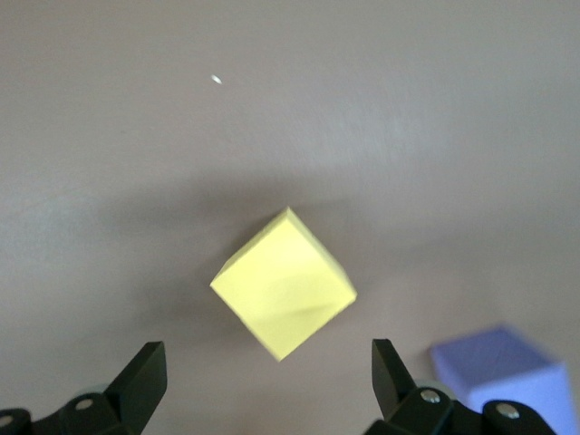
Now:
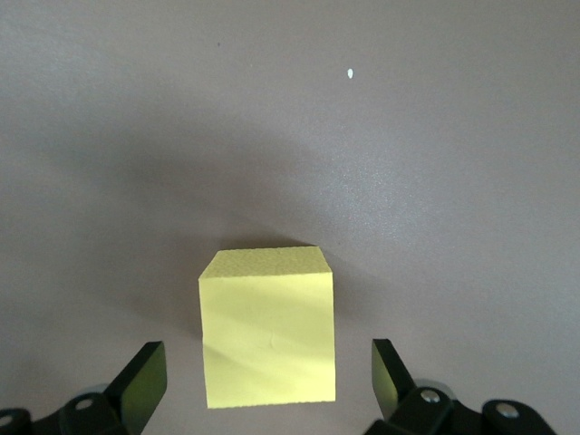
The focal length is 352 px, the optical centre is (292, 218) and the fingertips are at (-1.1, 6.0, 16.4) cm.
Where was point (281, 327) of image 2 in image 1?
[284, 278]
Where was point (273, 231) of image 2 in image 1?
[252, 220]
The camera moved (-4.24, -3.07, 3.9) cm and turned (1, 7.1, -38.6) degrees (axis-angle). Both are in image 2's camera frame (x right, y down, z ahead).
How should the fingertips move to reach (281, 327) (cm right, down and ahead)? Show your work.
Match in image 1: (284, 278)
Lens distortion: small
Corrected for the turn = (284, 278) rotated by (-1, -7.1, 38.6) degrees = (205, 252)
Shift in x = 205 - 281 = -76 px
Pixels from centre = 205 - 292 = -87 px
Depth = (focal length · move right - pixels from centre · move ahead) / shift = (352 · (-4.24) - (-87) · 3.9) / (-76) = (-1492.48 - (-339.3)) / (-76) = -1153.18 / (-76) = 15.2 cm
Right of the camera = (x - centre x) · depth / focal length = (281 - 292) · 15.2 / 352 = -0.5 cm
Down from the camera = (y - centre y) · depth / focal length = (327 - 218) · 15.2 / 352 = 4.7 cm
Offset = (right, down, depth) - fingertips = (-0.5, 4.7, 15.2) - (-1.1, 6.0, 16.4) = (0.6, -1.3, -1.2) cm
Between the fingers? maybe
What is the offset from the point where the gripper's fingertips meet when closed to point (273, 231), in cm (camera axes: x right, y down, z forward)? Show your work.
Match in image 1: (252, 220)
Lens distortion: small
Corrected for the turn = (252, 220) rotated by (-1, -7.1, 38.6) degrees = (216, 186)
Shift in x = 216 - 273 = -57 px
Pixels from centre = 216 - 292 = -76 px
Depth = (focal length · move right - pixels from centre · move ahead) / shift = (352 · (-4.24) - (-76) · 3.9) / (-57) = (-1492.48 - (-296.4)) / (-57) = -1196.08 / (-57) = 21.0 cm
Right of the camera = (x - centre x) · depth / focal length = (273 - 292) · 21.0 / 352 = -1.1 cm
Down from the camera = (y - centre y) · depth / focal length = (231 - 218) · 21.0 / 352 = 0.8 cm
Offset = (right, down, depth) - fingertips = (-1.1, 0.8, 21.0) - (-1.1, 6.0, 16.4) = (0.0, -5.2, 4.6) cm
Between the fingers? no
